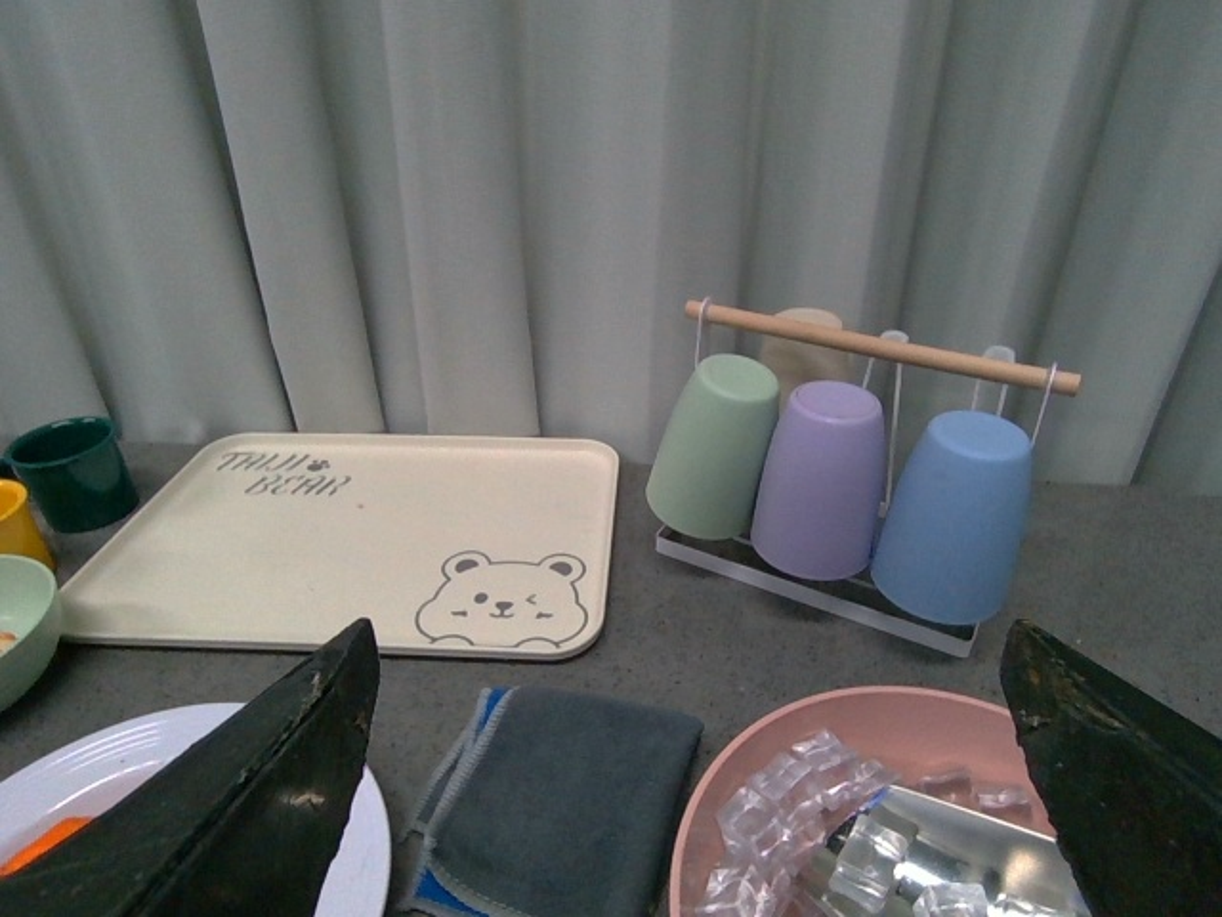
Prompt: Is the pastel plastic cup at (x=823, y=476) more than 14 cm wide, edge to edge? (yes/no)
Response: No.

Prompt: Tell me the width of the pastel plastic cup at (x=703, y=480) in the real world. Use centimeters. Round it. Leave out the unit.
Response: 7

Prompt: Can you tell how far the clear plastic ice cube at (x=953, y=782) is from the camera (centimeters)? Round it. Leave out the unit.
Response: 33

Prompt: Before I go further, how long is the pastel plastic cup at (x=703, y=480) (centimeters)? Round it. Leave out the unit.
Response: 12

